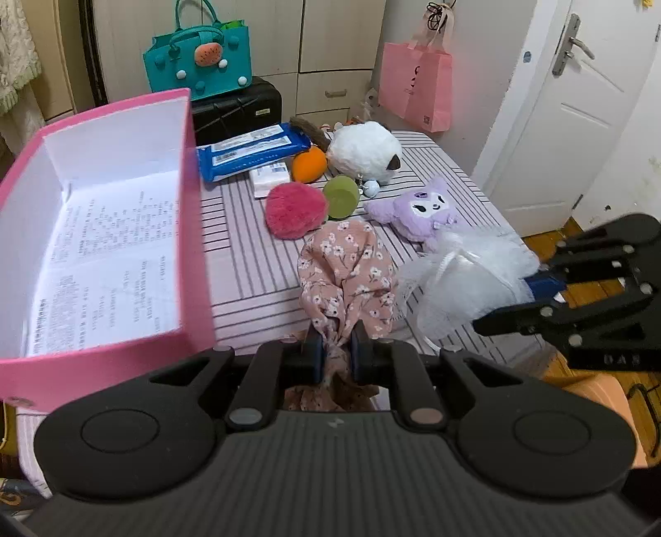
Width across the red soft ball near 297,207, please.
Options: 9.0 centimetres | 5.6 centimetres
5.6 centimetres
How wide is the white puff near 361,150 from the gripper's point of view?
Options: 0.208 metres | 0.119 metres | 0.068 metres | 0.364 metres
0.068 metres
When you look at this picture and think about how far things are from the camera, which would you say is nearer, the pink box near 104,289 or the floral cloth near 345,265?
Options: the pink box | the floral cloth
the floral cloth
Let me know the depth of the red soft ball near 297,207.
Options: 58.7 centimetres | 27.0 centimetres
27.0 centimetres
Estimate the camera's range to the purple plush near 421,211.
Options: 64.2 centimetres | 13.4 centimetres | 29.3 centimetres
29.3 centimetres
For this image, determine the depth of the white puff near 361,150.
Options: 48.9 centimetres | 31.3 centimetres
31.3 centimetres
